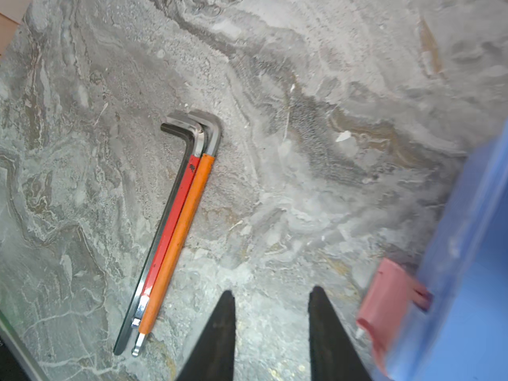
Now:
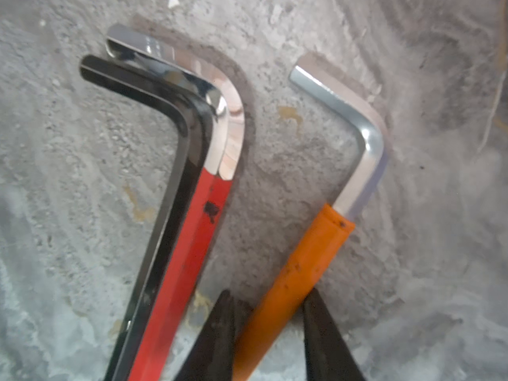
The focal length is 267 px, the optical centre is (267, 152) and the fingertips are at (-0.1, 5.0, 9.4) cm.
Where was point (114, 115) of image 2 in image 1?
[166, 142]
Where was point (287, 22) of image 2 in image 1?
[219, 106]
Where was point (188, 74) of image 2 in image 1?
[189, 125]
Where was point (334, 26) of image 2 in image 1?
[233, 105]
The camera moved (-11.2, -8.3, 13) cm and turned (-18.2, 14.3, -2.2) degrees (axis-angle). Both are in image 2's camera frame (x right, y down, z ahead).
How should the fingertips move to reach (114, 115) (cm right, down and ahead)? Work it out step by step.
Match in image 1: (166, 142)
Lens distortion: small
With the camera's turn undone = (166, 142) rotated by (18.2, -14.3, 2.2) degrees = (70, 38)
Disparity in y = 38 - 115 = -77 px
Pixels from centre = 38 - 152 = -114 px
Depth = (focal length · move down - pixels from centre · move ahead) / disparity = (267 · (-8.3) - (-114) · 13) / (-77) = (-2216.1 - (-1482)) / (-77) = -734.1 / (-77) = 9.5 cm
Right of the camera = (x - centre x) · depth / focal length = (114 - 267) · 9.5 / 267 = -5.4 cm
Down from the camera = (y - centre y) · depth / focal length = (115 - 152) · 9.5 / 267 = -1.3 cm
From the fingertips = (right, down, depth) - fingertips = (-5.4, -1.3, 9.5) - (-0.1, 5.0, 9.4) = (-5.3, -6.3, 0.1) cm
Is that point where the fingertips would close? no
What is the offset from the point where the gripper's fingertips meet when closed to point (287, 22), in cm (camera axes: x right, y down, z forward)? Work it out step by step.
Match in image 1: (219, 106)
Lens distortion: small
With the camera's turn undone = (219, 106) rotated by (18.2, -14.3, 2.2) degrees = (138, -3)
Disparity in x = 138 - 287 = -149 px
Pixels from centre = 138 - 267 = -129 px
Depth = (focal length · move right - pixels from centre · move ahead) / disparity = (267 · (-11.2) - (-129) · 13) / (-149) = (-2990.4 - (-1677)) / (-149) = -1313.4 / (-149) = 8.8 cm
Right of the camera ≈ 0.7 cm
Down from the camera ≈ -4.0 cm
From the fingertips = (right, down, depth) - fingertips = (0.7, -4.0, 8.8) - (-0.1, 5.0, 9.4) = (0.8, -9.0, -0.6) cm
Is that point where the fingertips would close? no
